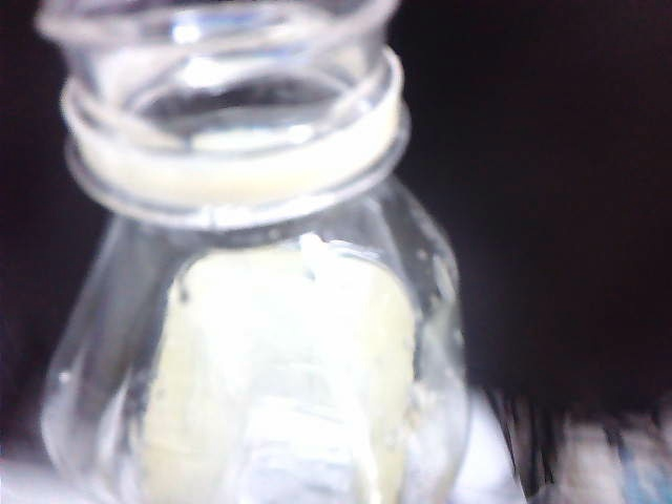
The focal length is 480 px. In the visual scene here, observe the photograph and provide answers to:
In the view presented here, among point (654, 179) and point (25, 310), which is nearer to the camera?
point (654, 179)

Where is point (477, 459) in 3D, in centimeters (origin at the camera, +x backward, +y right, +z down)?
(-37.9, 10.7, 16.5)

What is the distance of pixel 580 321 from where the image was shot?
0.256 m

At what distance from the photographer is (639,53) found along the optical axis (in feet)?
0.552

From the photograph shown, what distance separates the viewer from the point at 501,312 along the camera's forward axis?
251mm

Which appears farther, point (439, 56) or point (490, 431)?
point (490, 431)

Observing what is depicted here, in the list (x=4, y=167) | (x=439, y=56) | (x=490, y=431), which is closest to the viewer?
(x=439, y=56)

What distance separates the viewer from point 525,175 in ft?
0.650

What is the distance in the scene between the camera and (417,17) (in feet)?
0.527

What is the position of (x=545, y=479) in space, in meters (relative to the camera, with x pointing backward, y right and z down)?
(-0.412, 0.175, 0.197)

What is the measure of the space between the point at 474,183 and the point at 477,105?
0.034 metres

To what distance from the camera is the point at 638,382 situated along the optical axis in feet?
0.961

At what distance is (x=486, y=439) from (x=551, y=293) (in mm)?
206

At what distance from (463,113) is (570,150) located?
4.8cm

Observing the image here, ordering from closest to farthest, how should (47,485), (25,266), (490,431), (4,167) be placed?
(4,167) → (25,266) → (47,485) → (490,431)

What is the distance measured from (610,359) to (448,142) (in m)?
0.179

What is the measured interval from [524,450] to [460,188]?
0.972 ft

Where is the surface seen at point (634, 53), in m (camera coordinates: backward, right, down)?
(-0.168, 0.103, -0.069)

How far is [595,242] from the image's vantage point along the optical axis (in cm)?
22.1

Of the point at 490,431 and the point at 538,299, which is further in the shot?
the point at 490,431

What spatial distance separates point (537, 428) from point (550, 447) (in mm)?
23

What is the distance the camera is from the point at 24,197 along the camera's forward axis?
20.5 cm

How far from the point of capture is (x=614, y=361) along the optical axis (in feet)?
0.917
